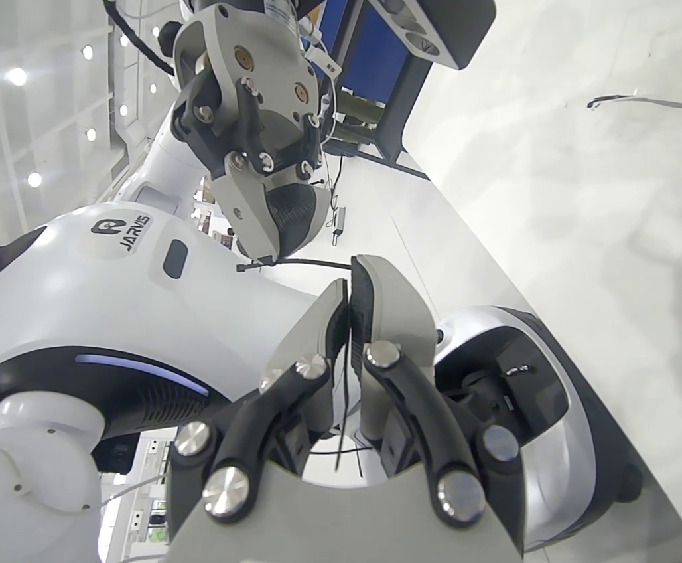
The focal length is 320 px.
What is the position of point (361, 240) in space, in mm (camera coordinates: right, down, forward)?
(199, -318, 2426)

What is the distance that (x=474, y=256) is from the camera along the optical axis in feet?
4.335

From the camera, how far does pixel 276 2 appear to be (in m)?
0.152

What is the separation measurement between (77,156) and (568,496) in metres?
6.027

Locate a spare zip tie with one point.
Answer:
(680, 105)

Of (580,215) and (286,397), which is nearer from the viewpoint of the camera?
(286,397)

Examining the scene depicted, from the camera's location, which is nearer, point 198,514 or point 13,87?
point 198,514

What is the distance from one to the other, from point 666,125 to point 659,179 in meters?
0.050

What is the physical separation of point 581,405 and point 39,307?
0.889 m

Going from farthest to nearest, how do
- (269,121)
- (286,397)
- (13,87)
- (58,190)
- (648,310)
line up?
(58,190)
(13,87)
(648,310)
(269,121)
(286,397)

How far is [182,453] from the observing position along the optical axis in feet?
0.220

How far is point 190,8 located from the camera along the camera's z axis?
0.172 meters

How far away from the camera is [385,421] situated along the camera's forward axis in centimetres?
8.6

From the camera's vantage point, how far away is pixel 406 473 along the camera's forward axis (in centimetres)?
6.3

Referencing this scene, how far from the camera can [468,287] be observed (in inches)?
51.84

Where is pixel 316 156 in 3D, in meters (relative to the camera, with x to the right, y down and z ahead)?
(-0.011, -0.073, 0.183)

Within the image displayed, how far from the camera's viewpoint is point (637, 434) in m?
0.248

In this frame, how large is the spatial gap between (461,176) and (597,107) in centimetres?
20.3
